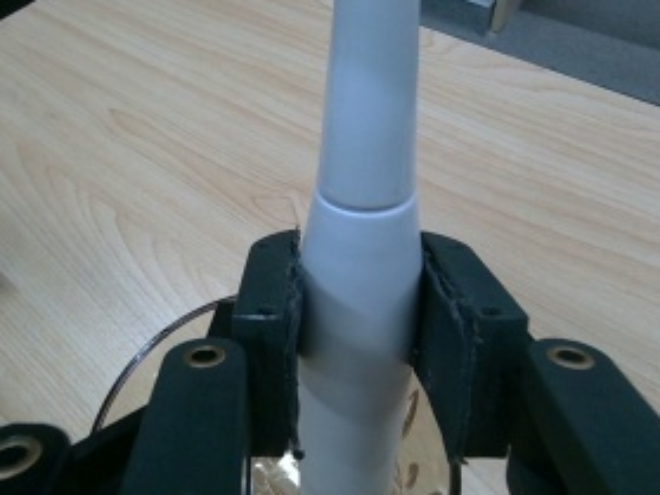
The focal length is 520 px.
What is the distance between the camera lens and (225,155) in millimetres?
292

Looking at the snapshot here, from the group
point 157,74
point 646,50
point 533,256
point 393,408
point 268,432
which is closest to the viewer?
point 268,432

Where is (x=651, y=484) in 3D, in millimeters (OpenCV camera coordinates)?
(31, 23, 51)

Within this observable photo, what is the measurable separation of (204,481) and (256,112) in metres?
0.285

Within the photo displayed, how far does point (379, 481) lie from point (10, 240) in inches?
9.39

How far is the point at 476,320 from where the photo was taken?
7.4 cm

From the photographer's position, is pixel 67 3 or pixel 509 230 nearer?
pixel 509 230

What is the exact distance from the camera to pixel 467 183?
0.276m

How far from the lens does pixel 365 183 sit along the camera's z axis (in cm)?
8.1

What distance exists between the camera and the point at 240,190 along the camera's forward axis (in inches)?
10.89

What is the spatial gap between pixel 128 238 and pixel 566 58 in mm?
1279

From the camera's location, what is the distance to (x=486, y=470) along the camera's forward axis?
0.643 feet

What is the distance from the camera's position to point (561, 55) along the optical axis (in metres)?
1.254

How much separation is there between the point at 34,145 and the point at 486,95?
276 mm

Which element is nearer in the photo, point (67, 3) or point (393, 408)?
point (393, 408)

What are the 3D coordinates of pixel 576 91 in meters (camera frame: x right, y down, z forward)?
(0.150, -0.095, 0.316)

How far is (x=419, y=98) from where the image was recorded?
0.316m

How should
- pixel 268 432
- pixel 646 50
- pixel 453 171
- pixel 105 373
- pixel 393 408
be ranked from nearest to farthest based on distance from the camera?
pixel 268 432, pixel 393 408, pixel 105 373, pixel 453 171, pixel 646 50

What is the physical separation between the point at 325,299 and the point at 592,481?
0.048 m

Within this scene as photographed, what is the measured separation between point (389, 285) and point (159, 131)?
0.841 feet

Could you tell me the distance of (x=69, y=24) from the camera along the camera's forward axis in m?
0.377

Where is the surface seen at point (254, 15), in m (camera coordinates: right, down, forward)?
(-0.056, -0.171, 0.374)

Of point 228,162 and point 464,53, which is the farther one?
point 464,53
